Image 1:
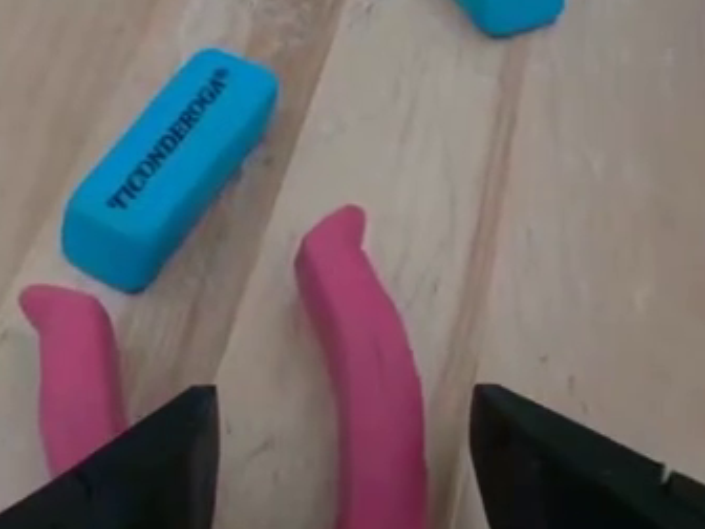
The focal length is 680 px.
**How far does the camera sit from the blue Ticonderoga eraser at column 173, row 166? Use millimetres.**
126

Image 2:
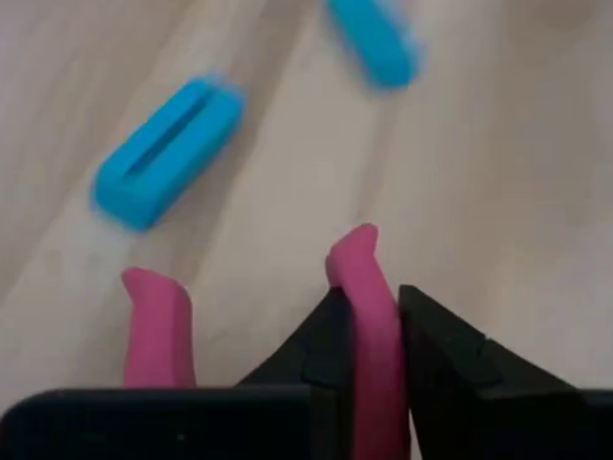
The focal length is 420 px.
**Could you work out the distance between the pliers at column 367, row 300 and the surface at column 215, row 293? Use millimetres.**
54

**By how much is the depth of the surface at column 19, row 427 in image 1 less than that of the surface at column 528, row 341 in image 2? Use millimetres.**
20

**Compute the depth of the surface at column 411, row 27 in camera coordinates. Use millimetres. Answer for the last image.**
193

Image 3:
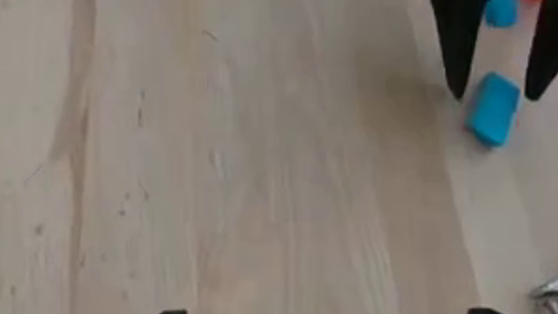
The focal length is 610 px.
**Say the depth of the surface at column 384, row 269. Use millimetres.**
277

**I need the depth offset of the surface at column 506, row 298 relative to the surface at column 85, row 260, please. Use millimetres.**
69

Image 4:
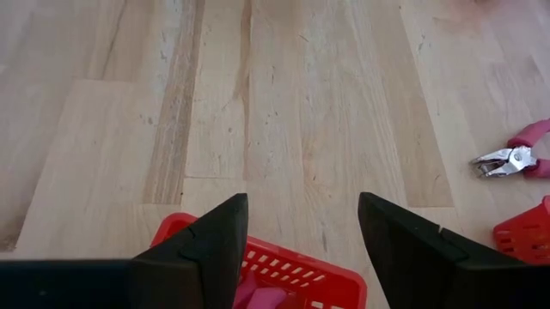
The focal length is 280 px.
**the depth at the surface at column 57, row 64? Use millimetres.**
221

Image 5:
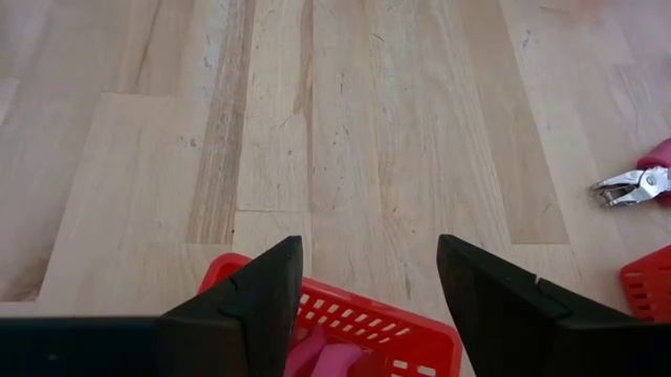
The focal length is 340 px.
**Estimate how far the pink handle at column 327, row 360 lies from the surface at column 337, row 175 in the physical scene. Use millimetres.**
118

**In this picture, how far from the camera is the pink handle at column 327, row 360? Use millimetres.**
143

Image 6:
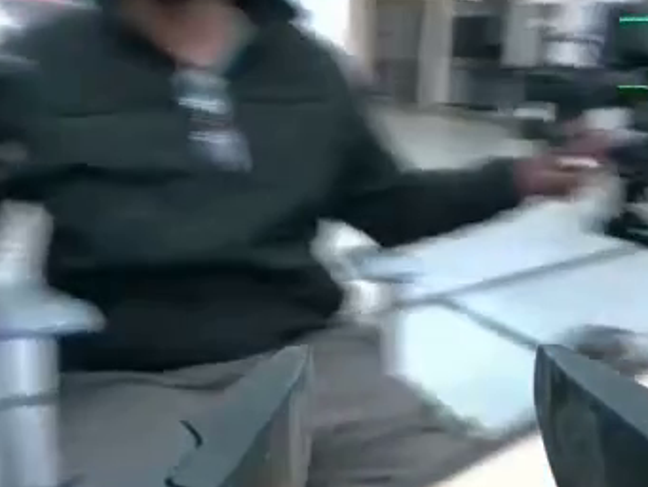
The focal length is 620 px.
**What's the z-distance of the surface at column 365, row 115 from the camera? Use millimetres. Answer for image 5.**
252

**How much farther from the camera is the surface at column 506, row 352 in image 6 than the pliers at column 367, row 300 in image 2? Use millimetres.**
2076

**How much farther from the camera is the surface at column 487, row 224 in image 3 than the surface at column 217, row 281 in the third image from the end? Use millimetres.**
248

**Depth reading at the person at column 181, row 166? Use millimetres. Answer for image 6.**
548

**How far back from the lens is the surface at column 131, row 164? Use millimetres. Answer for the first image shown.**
125

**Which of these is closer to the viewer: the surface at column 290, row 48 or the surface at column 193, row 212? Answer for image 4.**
surface at column 193, row 212

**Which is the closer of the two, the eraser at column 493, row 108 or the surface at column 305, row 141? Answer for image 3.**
surface at column 305, row 141

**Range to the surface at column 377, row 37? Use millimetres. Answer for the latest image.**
3973

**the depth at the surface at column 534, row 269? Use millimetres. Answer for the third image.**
313

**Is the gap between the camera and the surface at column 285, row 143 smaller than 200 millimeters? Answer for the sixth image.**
No.

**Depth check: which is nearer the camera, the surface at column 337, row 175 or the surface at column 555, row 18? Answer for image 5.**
surface at column 337, row 175

